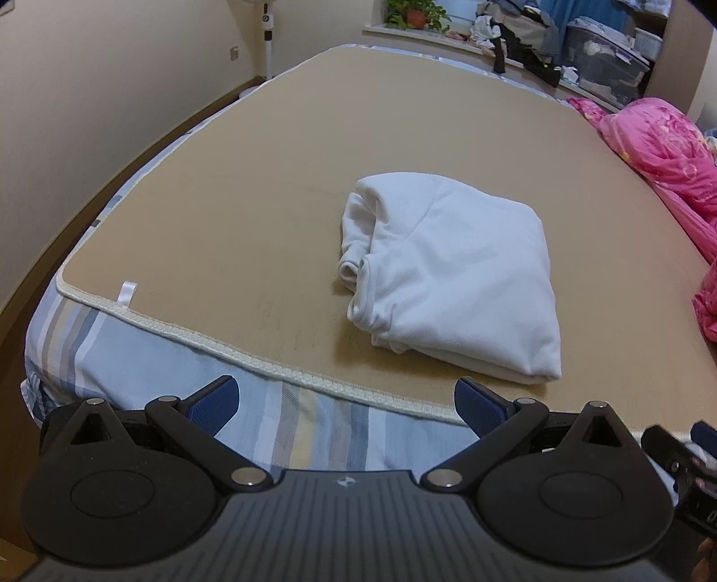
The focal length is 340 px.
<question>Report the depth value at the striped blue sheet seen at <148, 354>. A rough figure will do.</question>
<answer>Maybe 29 cm.</answer>
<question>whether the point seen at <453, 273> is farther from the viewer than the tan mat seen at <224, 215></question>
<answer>No.</answer>
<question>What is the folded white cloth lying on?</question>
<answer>A tan mat on the bed</answer>
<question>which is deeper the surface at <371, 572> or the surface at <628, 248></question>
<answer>That's the surface at <628, 248>.</answer>
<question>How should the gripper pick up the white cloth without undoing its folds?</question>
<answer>Grip all the folded layers together at one edge and lift slowly, keeping it level.</answer>
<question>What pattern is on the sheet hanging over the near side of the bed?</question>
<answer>Stripes</answer>
